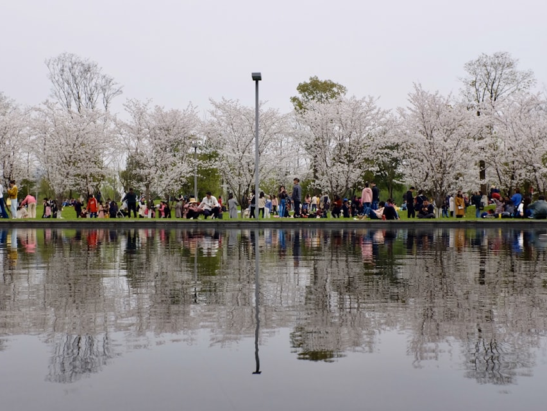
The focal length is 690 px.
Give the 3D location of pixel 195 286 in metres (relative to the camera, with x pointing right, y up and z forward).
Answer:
(-1.08, -1.11, 9.51)

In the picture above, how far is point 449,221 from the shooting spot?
31.2 meters

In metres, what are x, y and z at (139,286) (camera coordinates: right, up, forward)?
(-1.85, -1.11, 9.51)

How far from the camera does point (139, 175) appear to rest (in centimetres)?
5716

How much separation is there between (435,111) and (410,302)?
4079 cm

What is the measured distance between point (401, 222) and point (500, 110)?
25998mm

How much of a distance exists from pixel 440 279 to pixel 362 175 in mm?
45769

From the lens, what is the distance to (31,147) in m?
56.3

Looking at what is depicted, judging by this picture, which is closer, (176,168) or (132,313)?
(132,313)

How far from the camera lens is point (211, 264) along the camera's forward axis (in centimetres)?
1269

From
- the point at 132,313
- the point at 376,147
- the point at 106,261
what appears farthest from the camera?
the point at 376,147

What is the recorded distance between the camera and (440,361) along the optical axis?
17.1 feet

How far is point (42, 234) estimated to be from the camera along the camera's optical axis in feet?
80.0

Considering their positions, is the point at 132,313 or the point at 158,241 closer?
the point at 132,313

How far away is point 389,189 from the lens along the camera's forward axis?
6920 centimetres

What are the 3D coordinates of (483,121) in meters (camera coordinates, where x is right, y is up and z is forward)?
(14.49, 5.77, 48.15)

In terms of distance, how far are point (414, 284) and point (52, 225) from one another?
2459 cm

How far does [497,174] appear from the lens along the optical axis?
51.4 metres

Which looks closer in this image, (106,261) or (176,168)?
(106,261)

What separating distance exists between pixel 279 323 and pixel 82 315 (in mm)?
2062

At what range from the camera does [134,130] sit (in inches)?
2198

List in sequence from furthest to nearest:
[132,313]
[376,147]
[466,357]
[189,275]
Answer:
[376,147]
[189,275]
[132,313]
[466,357]

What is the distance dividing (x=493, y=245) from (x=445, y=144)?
2735cm
